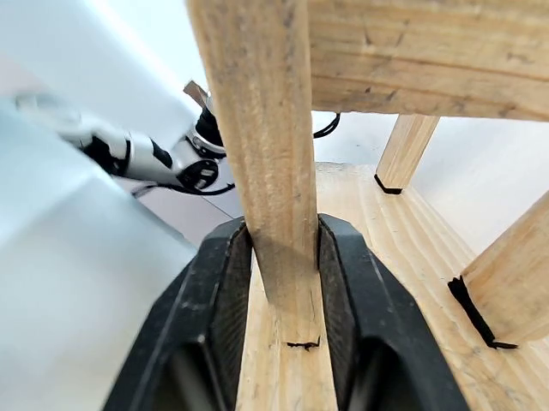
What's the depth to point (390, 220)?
Roughly 0.234 m.
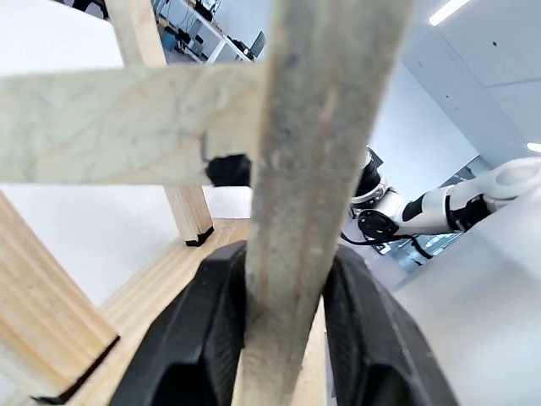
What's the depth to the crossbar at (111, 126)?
Roughly 0.064 m.
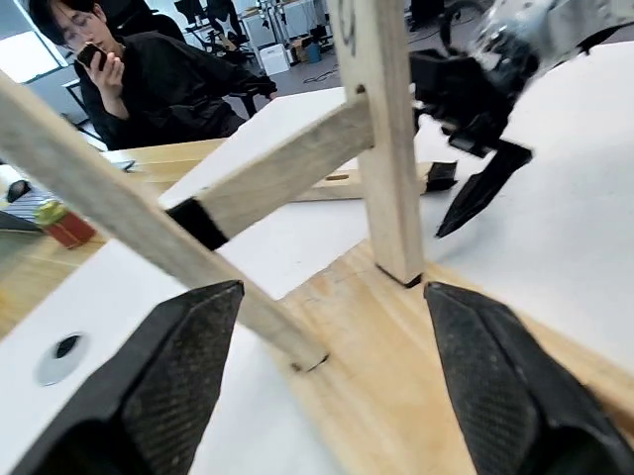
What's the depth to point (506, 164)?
Roughly 0.226 m.
